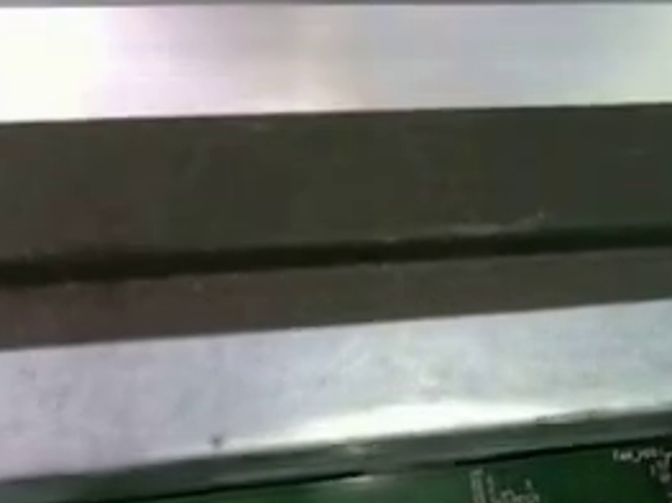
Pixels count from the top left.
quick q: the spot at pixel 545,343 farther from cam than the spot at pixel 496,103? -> Nope.
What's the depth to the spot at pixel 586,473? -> 22.4 centimetres.
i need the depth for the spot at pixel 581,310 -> 6.0 centimetres.
